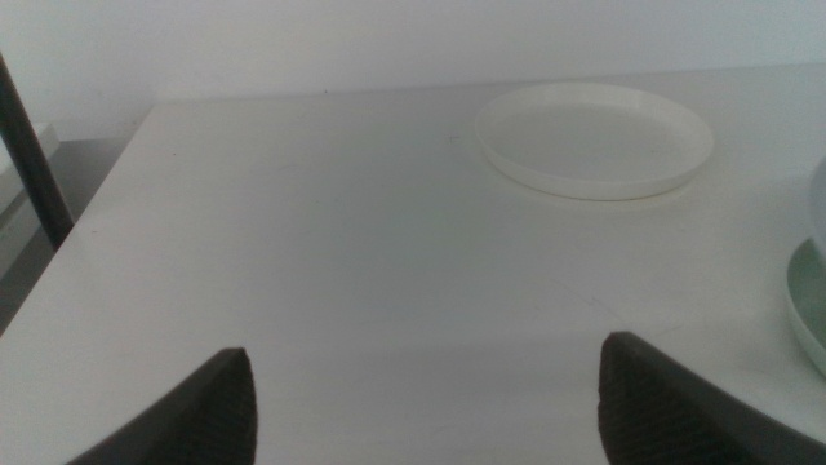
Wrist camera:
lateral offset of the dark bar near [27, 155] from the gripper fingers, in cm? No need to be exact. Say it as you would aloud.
Left twenty-six centimetres
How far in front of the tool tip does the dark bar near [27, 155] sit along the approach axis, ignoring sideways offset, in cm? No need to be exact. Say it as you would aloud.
Twenty-eight centimetres
